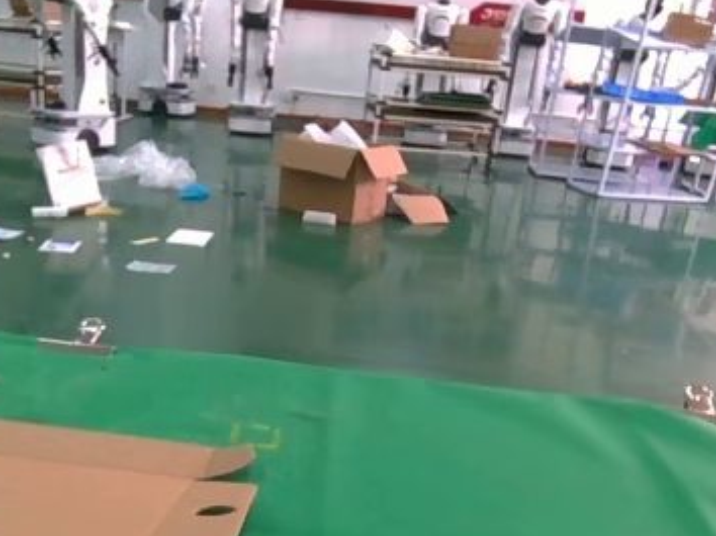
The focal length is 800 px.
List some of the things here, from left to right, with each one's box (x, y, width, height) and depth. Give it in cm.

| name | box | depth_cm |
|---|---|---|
| clear plastic bag | [93, 140, 103, 50] | 474.0 |
| white paper sheet | [166, 229, 48, 18] | 372.2 |
| brown cardboard carton | [277, 136, 130, 86] | 405.2 |
| brown cardboard carton | [449, 24, 55, 37] | 544.9 |
| brown cardboard carton | [661, 12, 53, 35] | 481.8 |

